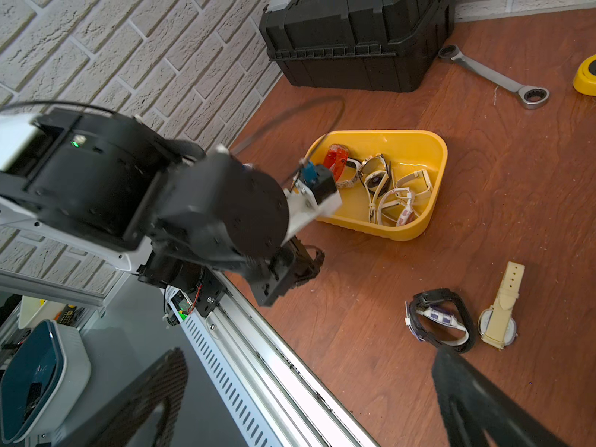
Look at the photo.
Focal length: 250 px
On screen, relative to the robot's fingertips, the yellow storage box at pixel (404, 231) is higher.
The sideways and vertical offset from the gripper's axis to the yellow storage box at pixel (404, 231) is 12.5 cm to the right and 8.0 cm down.
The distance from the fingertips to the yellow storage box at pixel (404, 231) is 28.5 cm.
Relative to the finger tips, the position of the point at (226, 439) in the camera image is lower.
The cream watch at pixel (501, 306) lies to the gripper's right.
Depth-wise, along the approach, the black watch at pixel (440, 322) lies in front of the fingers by 15.6 cm.
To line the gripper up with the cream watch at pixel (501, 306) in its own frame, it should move 20.0 cm to the right and 10.9 cm down.
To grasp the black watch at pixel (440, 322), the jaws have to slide right.
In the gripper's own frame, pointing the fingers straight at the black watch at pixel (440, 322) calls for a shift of 15.1 cm to the right and 14.7 cm down.
